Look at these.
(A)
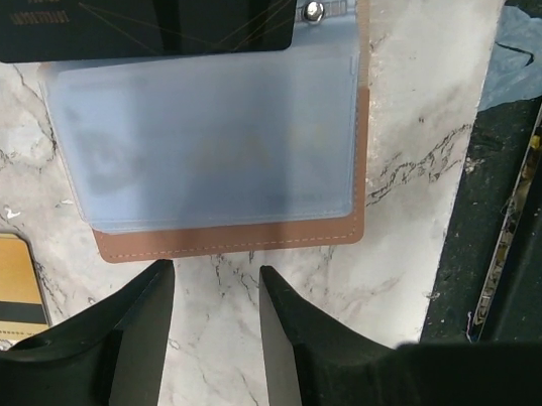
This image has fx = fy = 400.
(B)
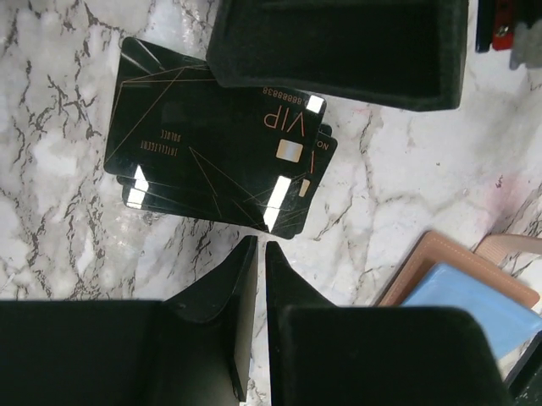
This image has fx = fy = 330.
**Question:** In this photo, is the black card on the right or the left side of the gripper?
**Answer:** left

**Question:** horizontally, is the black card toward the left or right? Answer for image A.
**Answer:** left

